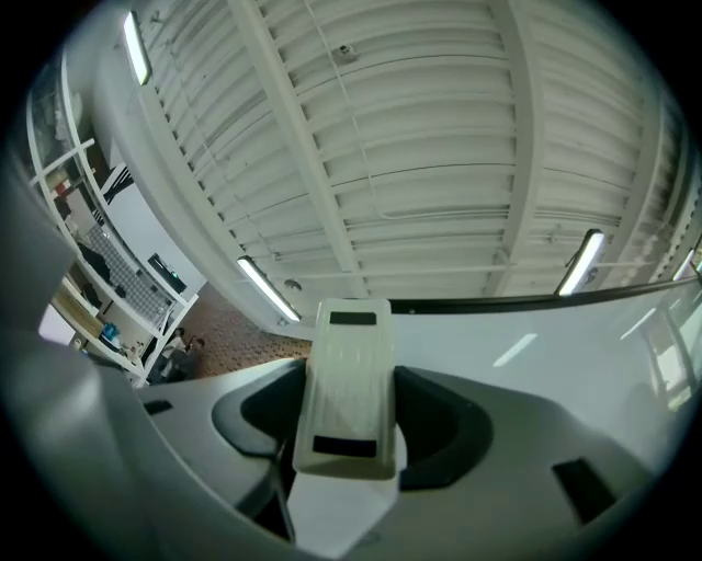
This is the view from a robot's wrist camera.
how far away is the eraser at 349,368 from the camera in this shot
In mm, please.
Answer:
86mm
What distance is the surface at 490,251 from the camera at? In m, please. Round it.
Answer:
1.28m
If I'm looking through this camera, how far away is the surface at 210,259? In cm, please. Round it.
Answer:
204cm
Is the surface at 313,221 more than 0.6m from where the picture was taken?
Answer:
yep
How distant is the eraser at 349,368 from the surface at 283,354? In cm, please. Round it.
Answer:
311cm
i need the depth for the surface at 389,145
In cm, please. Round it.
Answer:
95cm
